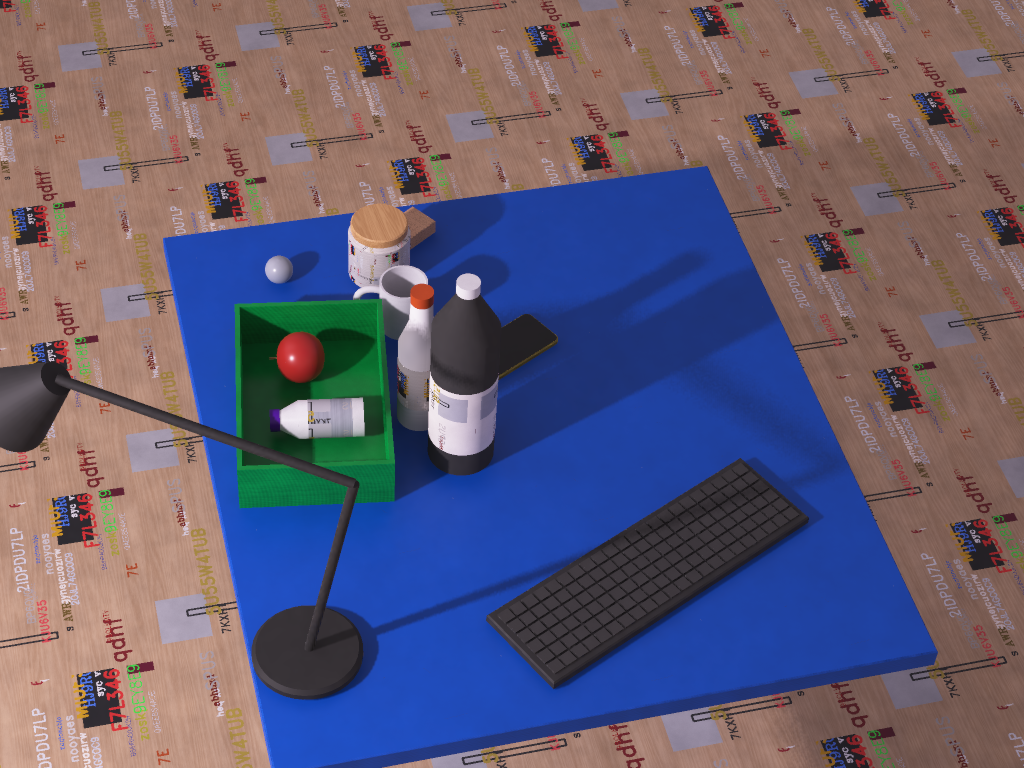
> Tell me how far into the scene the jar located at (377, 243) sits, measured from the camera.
2.97 m
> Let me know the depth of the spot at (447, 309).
2.64 m
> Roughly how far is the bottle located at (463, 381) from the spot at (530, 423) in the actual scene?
0.23 m
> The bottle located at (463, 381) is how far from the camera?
2.68 m
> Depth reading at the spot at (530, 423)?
2.88 m
